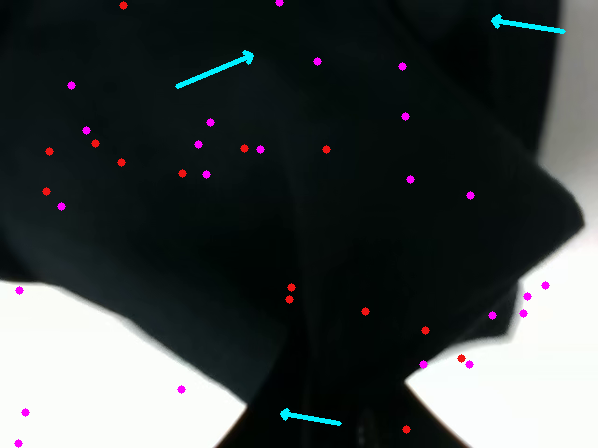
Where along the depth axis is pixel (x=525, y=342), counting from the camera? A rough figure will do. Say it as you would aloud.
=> Eleven centimetres
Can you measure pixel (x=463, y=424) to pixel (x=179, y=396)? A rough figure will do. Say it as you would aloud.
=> Eleven centimetres
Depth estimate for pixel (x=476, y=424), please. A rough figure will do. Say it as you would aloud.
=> Twenty-one centimetres
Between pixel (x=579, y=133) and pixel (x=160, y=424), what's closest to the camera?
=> Pixel (x=579, y=133)
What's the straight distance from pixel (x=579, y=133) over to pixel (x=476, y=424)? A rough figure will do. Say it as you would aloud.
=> Eleven centimetres
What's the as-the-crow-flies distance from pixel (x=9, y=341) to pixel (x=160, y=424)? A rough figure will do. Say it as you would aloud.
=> Seven centimetres
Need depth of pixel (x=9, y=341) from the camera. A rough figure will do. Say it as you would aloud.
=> Twenty-two centimetres
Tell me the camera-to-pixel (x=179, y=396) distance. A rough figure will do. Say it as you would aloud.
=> Twenty-two centimetres
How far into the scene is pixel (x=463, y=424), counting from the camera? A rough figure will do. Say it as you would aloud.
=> Twenty-one centimetres
